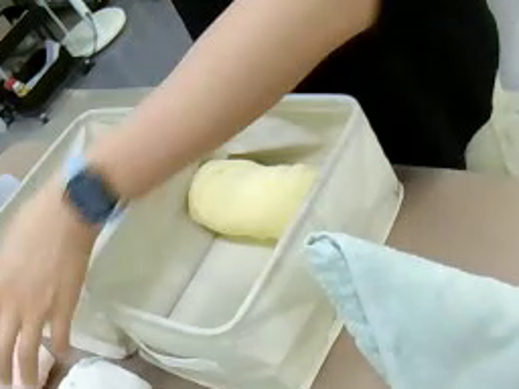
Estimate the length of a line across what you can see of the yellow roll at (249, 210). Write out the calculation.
Actual span ≈ 8.2 cm
Opposite edges: (248, 237), (253, 163)
Span in the image = √((253 - 248)² + (237 - 163)²) = 74 px
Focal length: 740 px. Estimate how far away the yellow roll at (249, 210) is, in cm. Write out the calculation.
Distance = focal length × actual span / span in the image = 740 × 8.2 / 74 = 82.0 cm
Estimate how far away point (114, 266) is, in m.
0.774
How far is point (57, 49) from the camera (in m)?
3.391
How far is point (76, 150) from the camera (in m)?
0.983
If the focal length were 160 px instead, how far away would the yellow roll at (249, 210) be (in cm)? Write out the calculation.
Distance = focal length × actual span / span in the image = 160 × 8.2 / 74 = 17.7 cm
